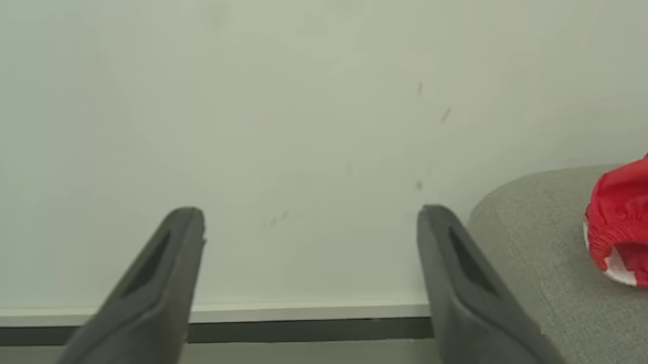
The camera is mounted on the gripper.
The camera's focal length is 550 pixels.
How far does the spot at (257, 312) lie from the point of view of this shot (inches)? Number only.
30.1
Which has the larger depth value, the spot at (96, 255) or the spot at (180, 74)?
spot at (96, 255)
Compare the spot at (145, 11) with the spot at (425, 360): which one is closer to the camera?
spot at (145, 11)
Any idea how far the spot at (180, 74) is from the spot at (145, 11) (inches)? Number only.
3.1
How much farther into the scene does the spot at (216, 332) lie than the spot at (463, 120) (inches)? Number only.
6.0
